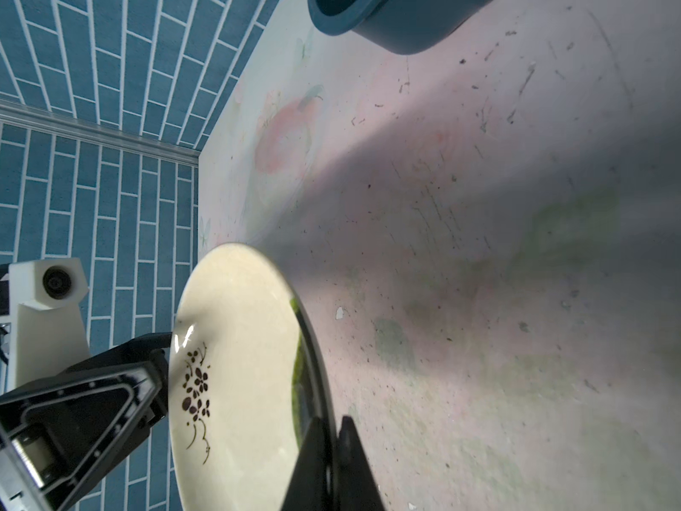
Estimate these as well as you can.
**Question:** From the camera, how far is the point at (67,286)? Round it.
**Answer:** 7 inches

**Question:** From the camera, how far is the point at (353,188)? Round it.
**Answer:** 10 inches

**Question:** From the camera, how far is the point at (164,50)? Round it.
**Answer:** 19 inches

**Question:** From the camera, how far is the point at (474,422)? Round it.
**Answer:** 6 inches

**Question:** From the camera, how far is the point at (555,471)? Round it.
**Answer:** 5 inches

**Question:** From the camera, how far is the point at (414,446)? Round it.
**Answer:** 7 inches

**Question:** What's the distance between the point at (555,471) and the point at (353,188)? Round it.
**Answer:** 8 inches

